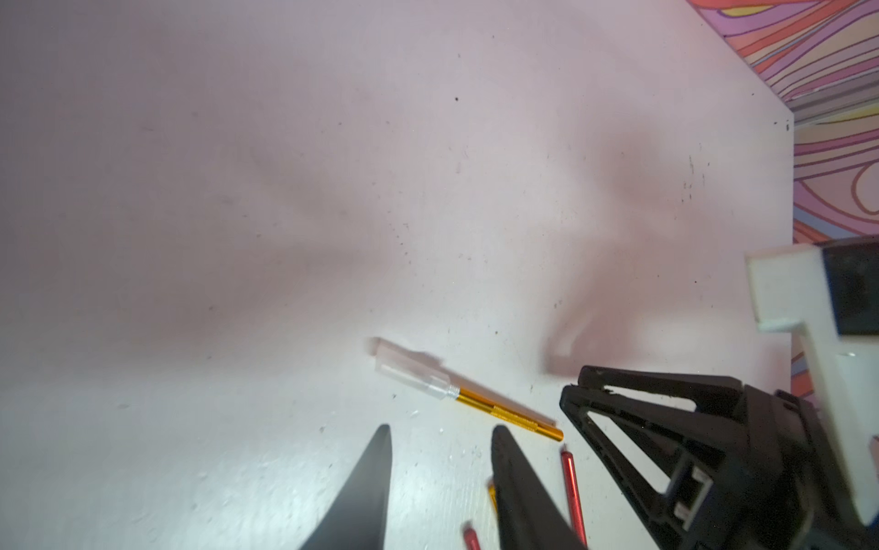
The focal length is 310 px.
Check whether the translucent whitish cap @ (x=395, y=363) sits less than 9.1 cm away from the jaw tips. -> Yes.
